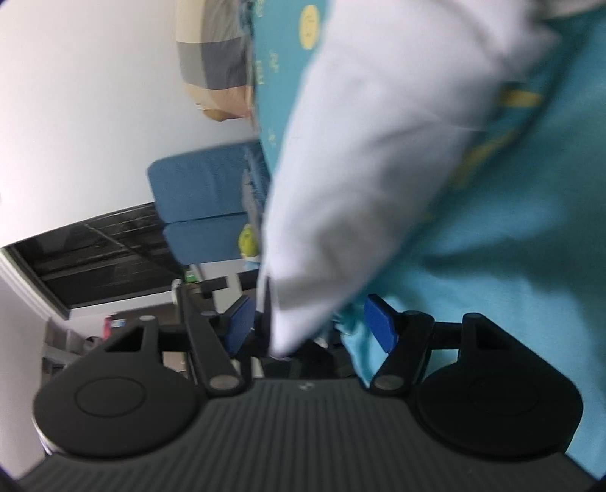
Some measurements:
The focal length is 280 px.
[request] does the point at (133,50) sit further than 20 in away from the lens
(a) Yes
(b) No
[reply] (a) Yes
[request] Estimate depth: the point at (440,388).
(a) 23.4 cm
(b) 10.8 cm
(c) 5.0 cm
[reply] (c) 5.0 cm
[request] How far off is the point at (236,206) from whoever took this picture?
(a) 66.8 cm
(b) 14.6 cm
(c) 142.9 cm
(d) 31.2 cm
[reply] (c) 142.9 cm
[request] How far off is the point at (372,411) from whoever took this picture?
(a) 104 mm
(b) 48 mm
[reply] (b) 48 mm
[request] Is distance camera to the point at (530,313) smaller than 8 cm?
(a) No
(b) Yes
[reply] (a) No
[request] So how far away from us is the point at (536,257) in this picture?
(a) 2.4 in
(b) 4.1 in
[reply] (b) 4.1 in
